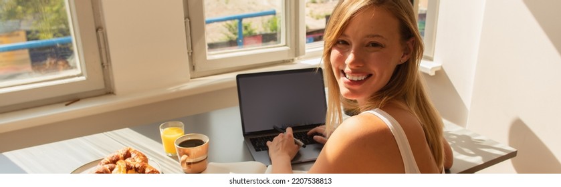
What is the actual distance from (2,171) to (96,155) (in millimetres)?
224

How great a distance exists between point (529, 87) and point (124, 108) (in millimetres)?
1553

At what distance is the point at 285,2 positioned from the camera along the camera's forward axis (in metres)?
2.11

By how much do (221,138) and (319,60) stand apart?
1029 millimetres

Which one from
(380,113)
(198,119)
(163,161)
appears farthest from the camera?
(198,119)

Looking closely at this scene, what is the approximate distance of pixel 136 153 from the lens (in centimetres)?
107

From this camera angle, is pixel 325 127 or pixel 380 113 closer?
pixel 380 113

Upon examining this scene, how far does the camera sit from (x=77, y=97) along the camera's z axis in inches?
66.7

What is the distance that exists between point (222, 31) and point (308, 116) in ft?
2.65

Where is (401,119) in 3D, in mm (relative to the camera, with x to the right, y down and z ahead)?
(233, 51, 831)

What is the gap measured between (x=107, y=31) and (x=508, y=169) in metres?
1.69

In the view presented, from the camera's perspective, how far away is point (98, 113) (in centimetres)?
166

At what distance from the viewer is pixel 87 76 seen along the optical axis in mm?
1681

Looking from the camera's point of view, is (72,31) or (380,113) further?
(72,31)

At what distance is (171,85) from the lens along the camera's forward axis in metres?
1.81

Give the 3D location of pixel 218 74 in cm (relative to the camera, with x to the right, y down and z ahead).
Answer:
(-29, -9, 200)

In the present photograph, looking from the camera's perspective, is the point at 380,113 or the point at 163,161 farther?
the point at 163,161

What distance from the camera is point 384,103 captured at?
34.8 inches

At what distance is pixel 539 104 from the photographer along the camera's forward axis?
5.24 ft

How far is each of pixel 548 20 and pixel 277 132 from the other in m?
1.04

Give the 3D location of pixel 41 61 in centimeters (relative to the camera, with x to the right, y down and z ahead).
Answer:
(-91, -12, 164)

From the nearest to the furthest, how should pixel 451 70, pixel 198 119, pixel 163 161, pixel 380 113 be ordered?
pixel 380 113 → pixel 163 161 → pixel 198 119 → pixel 451 70

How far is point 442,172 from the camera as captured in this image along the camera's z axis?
39.6 inches
